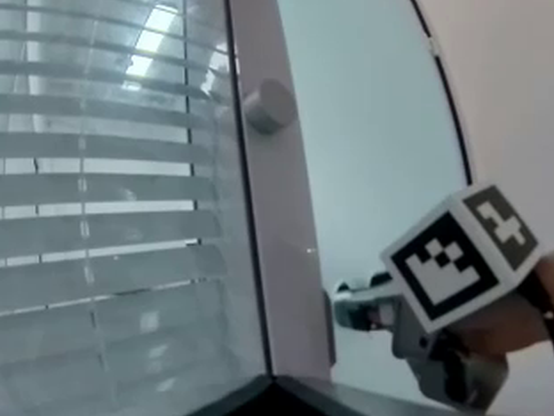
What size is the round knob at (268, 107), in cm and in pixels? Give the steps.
Real size ≈ 2.6 cm
Endpoints: (254, 91), (286, 127)
Size in the image = √((286 − 254)² + (127 − 91)²) = 48 px
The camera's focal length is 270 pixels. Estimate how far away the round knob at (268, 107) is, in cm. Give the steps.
Depth = focal length × real size ÷ size in the image = 270 × 2.6 ÷ 48 = 14.6 cm
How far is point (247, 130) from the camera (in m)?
0.144
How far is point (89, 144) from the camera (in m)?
0.103
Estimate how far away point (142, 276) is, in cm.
11.1
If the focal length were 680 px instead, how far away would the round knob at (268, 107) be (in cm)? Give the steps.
Depth = focal length × real size ÷ size in the image = 680 × 2.6 ÷ 48 = 36.8 cm
